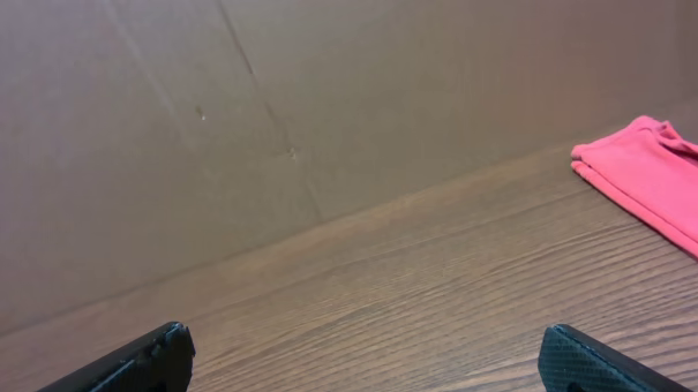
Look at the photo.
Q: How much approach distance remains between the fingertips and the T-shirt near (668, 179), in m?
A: 0.293
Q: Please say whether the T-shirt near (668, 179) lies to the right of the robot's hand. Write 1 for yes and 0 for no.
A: 1
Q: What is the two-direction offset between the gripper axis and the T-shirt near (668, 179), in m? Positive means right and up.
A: [0.313, -0.064]
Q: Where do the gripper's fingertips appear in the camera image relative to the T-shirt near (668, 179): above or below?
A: below
